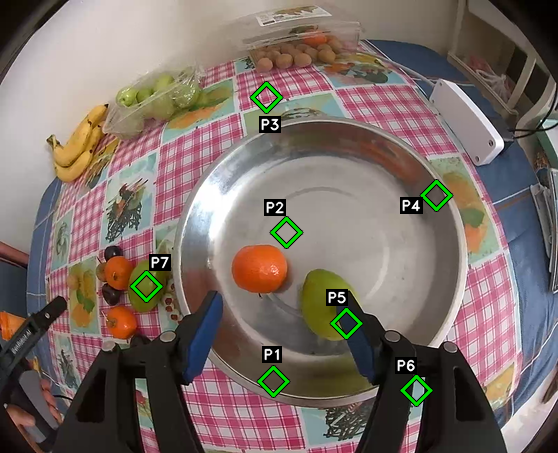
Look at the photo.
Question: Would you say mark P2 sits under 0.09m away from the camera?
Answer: no

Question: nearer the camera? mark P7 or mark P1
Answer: mark P1

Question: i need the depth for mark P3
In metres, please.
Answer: 0.235m

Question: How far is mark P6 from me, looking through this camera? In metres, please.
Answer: 0.121m

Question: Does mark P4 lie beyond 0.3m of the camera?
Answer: no

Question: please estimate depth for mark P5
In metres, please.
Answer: 0.095m

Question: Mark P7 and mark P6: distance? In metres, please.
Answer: 0.258m

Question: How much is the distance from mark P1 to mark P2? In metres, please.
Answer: 0.121m

